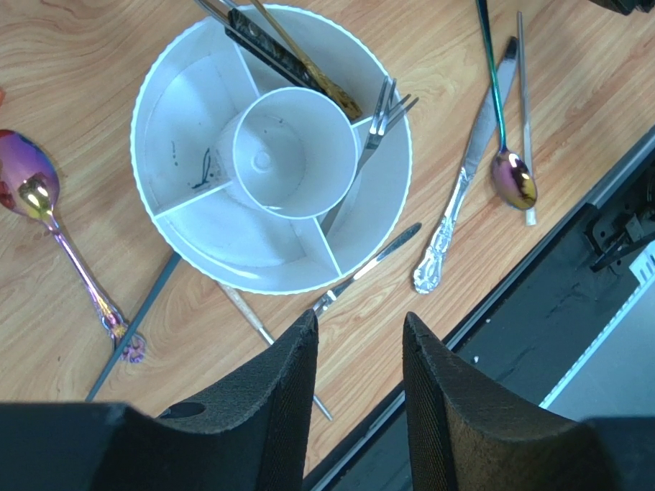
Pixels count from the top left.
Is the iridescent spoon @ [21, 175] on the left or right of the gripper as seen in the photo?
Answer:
Left.
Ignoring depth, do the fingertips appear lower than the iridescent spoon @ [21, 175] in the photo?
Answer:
Yes.
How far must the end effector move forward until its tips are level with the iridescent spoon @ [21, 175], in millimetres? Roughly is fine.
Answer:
132 millimeters.
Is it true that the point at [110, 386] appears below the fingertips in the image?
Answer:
Yes.
